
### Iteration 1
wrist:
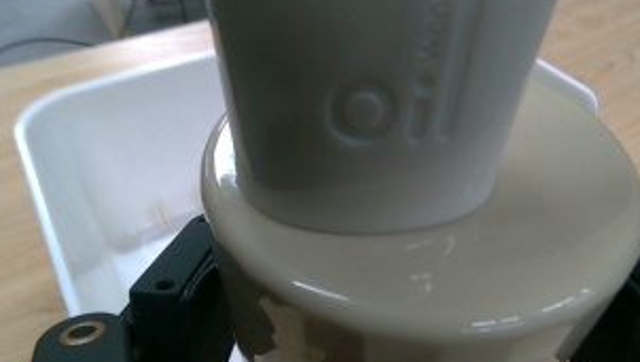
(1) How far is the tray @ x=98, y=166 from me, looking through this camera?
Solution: ~0.23 meters

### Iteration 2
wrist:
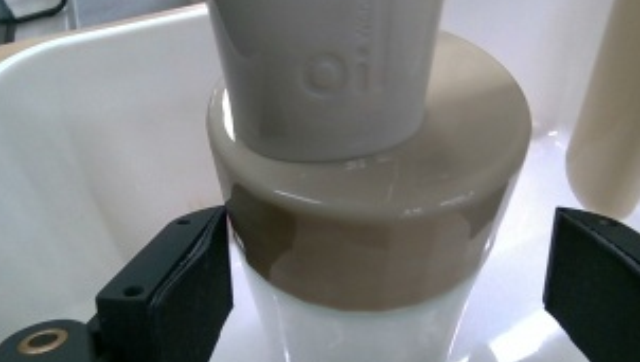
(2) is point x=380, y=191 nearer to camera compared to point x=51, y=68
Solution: yes

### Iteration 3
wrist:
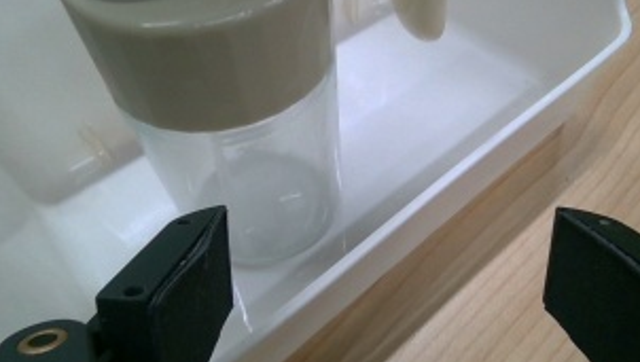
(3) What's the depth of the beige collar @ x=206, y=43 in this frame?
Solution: ~0.09 meters
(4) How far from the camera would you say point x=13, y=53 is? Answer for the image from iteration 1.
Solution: ~1.56 meters
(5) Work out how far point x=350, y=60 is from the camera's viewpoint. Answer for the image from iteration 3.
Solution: ~0.24 meters
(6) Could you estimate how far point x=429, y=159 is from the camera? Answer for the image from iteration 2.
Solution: ~0.07 meters
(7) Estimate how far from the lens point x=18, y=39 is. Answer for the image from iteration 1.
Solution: ~1.62 meters
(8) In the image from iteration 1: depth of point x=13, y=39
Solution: ~1.62 meters
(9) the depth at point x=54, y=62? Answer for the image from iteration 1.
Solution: ~0.39 meters
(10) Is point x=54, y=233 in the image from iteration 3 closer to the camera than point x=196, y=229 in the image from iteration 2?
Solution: no
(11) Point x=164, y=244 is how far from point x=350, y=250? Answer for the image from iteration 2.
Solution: ~0.03 meters
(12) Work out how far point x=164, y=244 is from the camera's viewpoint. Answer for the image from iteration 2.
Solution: ~0.08 meters
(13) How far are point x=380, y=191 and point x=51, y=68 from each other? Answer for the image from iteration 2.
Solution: ~0.11 meters
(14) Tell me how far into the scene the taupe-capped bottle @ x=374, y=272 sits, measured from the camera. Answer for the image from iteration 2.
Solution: ~0.08 meters
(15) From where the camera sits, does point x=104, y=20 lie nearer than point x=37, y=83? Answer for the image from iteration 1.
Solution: no
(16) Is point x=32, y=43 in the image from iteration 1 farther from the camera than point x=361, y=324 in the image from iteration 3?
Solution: yes
